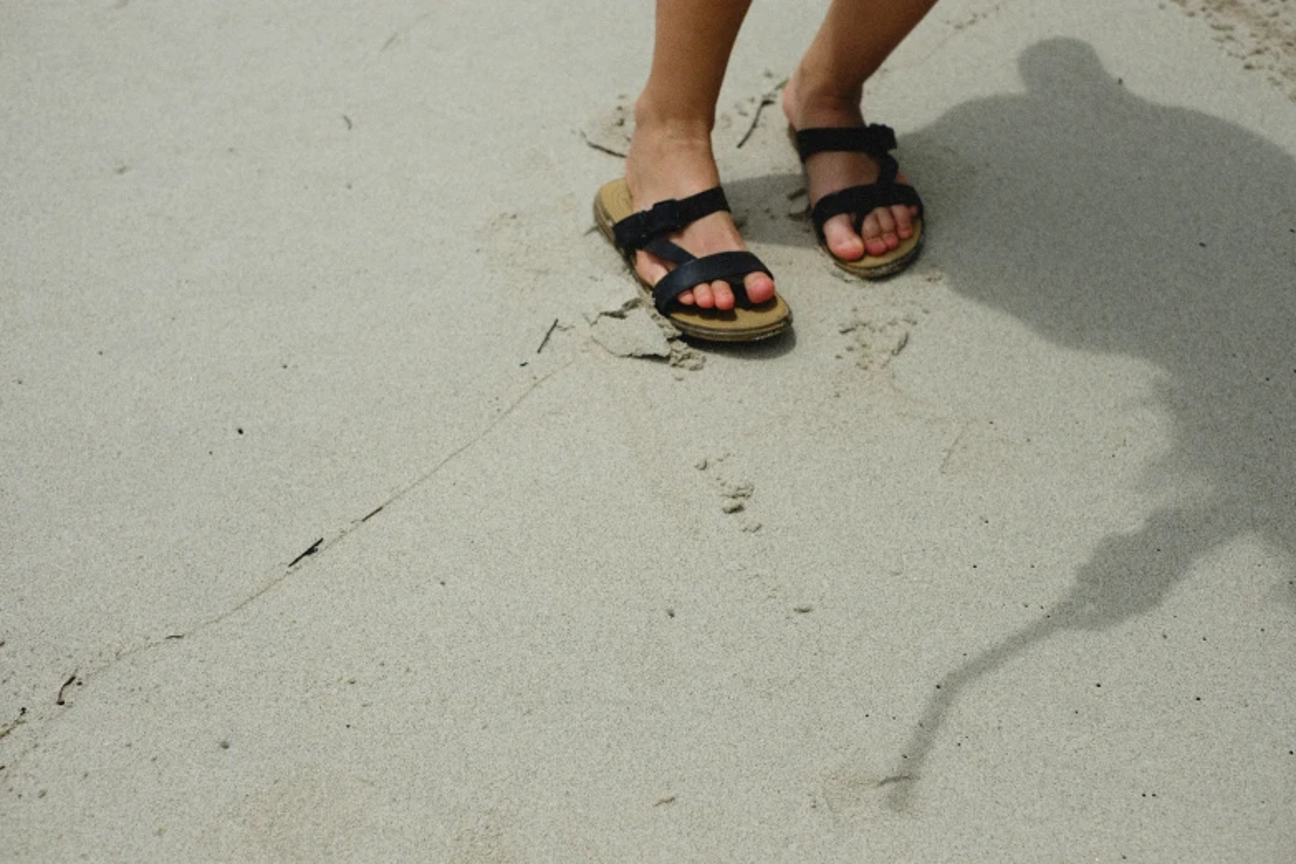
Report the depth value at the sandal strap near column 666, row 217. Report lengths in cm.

The camera is 120.6 centimetres from the sandal strap near column 666, row 217.

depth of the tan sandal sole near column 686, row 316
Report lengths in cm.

Approximately 118.2 centimetres.

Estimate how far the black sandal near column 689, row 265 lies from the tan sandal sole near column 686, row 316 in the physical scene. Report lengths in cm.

Close to 4.5 centimetres.

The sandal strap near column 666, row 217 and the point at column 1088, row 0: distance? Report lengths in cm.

~64.3 centimetres

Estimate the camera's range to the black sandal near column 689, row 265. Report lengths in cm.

I'd say 118.0 centimetres.

